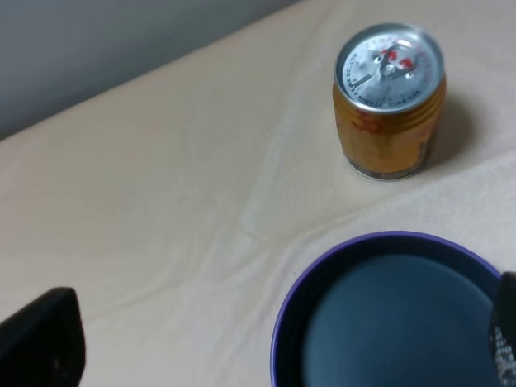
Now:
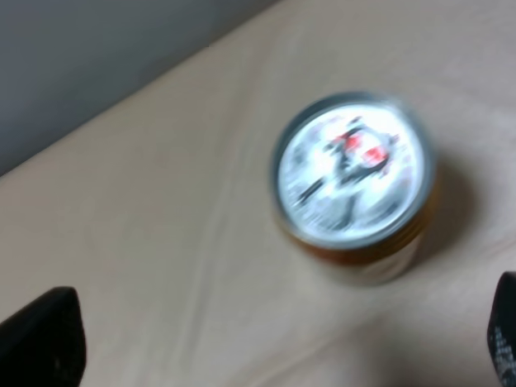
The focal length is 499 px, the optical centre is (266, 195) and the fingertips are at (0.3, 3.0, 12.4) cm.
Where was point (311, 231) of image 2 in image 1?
[361, 104]
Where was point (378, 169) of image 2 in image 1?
[408, 71]
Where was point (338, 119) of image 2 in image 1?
[383, 40]
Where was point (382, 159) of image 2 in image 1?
[410, 66]
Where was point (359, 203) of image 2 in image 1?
[394, 90]
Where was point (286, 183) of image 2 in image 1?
[347, 75]
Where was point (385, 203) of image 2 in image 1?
[411, 91]
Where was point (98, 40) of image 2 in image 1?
out of view
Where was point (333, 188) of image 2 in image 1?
[377, 81]
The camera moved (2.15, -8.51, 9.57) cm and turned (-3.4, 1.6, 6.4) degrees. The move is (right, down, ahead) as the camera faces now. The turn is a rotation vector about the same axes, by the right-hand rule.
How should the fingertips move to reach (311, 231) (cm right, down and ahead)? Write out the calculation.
In image 1: (361, 104)
Lens distortion: small
Corrected for the turn = (361, 104) rotated by (3.4, -1.6, -6.4) degrees = (335, 64)
Parallax in y = 64 - 231 = -167 px
Pixels from centre = 64 - 195 = -131 px
Depth = (focal length * move down - pixels from centre * move ahead) / parallax = (499 * (-8.51) - (-131) * 9.57) / (-167) = (-4246.49 - (-1253.67)) / (-167) = -2992.82 / (-167) = 17.9 cm
Right of the camera = (x - centre x) * depth / focal length = (311 - 266) * 17.9 / 499 = 1.6 cm
Down from the camera = (y - centre y) * depth / focal length = (231 - 195) * 17.9 / 499 = 1.3 cm
From the fingertips = (right, down, depth) - fingertips = (1.6, 1.3, 17.9) - (0.3, 3.0, 12.4) = (1.3, -1.7, 5.5) cm
Between the fingers? no
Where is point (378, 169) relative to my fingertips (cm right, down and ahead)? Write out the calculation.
In image 1: (408, 71)
Lens distortion: small
Corrected for the turn = (408, 71) rotated by (3.4, -1.6, -6.4) degrees = (379, 26)
Parallax in y = 26 - 169 = -143 px
Pixels from centre = 26 - 195 = -169 px
Depth = (focal length * move down - pixels from centre * move ahead) / parallax = (499 * (-8.51) - (-169) * 9.57) / (-143) = (-4246.49 - (-1617.33)) / (-143) = -2629.16 / (-143) = 18.4 cm
Right of the camera = (x - centre x) * depth / focal length = (378 - 266) * 18.4 / 499 = 4.1 cm
Down from the camera = (y - centre y) * depth / focal length = (169 - 195) * 18.4 / 499 = -1.0 cm
From the fingertips = (right, down, depth) - fingertips = (4.1, -1.0, 18.4) - (0.3, 3.0, 12.4) = (3.8, -4.0, 6.0) cm
Between the fingers? no
